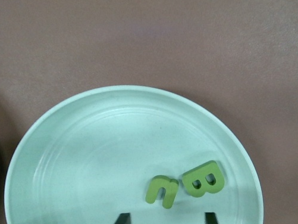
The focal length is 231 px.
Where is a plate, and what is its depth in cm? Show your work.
Pixel: (81, 162)
Edge pixels: (5, 183), (259, 183)
Size in the image = 259 - 5 = 254 px
True size ≈ 18.9 cm
Distance = focal length × true size / size in the image = 231 × 18.9 / 254 = 17.2 cm
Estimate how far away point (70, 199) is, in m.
0.197
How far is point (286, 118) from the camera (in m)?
0.184
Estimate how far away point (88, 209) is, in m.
0.200
